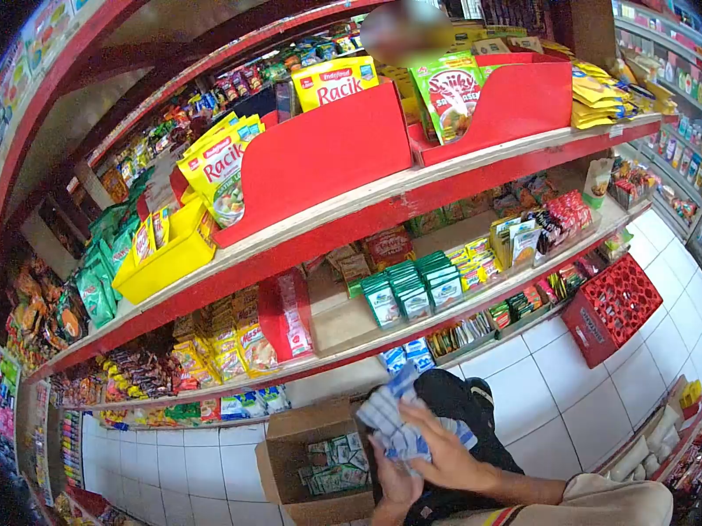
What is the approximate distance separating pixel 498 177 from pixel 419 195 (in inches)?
5.24

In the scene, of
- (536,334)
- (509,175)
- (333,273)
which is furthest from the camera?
(536,334)

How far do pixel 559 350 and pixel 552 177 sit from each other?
697 millimetres

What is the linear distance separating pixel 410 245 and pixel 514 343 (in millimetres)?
640

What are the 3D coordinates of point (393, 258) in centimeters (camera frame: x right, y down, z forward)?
(11.8, -1.3, 74.8)

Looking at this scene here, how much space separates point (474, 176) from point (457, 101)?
11.5 centimetres

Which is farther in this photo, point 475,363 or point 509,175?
point 475,363

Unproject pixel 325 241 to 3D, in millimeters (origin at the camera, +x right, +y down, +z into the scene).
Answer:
(-35, -28, 363)

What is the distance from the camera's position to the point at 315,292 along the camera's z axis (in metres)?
0.78

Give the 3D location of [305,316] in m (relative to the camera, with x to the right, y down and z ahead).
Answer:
(-0.116, 0.136, 0.671)

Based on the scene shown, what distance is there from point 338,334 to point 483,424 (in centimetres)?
62.2

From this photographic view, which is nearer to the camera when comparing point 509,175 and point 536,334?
point 509,175

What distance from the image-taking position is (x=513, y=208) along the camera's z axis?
2.354ft

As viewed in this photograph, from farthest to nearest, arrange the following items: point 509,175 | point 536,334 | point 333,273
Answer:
1. point 536,334
2. point 333,273
3. point 509,175

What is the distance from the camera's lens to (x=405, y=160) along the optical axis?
13.38 inches

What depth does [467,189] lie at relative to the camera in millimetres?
348

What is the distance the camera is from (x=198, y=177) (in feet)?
0.94

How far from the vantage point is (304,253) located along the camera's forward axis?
37.1 cm

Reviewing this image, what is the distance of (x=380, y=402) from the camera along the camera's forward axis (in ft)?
0.94

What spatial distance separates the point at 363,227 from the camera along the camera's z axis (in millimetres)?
363

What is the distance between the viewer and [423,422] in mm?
296

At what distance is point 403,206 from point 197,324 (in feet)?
2.21
